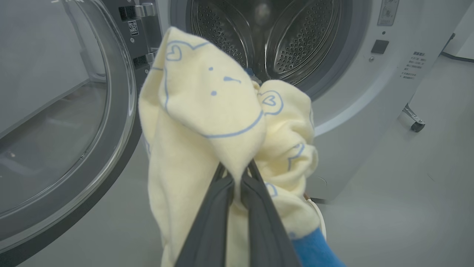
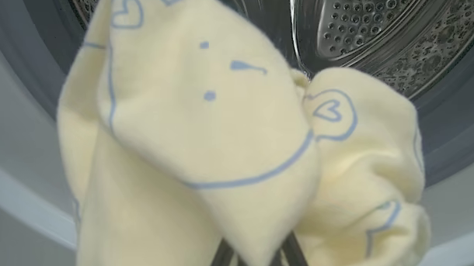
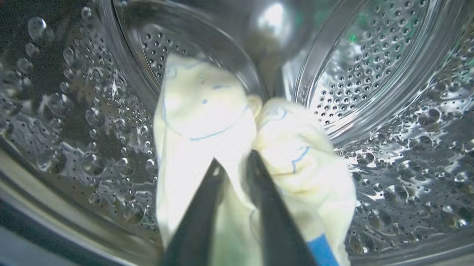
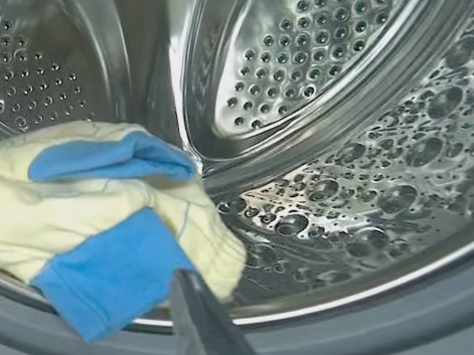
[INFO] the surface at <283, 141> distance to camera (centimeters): 46.4
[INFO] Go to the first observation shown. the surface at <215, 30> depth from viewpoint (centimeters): 41.3
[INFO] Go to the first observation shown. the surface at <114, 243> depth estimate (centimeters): 47.0
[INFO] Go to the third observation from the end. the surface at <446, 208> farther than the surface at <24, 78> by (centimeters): 5.1
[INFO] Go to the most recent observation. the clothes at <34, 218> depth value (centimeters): 18.5
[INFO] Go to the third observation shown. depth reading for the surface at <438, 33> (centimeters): 24.7
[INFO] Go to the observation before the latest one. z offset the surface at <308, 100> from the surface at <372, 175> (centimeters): 6.4
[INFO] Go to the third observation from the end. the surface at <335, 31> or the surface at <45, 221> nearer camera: surface at <45, 221>
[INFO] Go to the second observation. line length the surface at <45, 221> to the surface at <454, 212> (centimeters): 29.7
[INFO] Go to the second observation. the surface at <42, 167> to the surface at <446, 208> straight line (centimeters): 28.4
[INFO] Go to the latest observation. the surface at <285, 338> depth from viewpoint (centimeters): 22.2
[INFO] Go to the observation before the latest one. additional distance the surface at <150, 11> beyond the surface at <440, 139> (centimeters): 4.4
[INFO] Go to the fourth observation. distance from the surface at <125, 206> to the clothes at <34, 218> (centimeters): 3.7
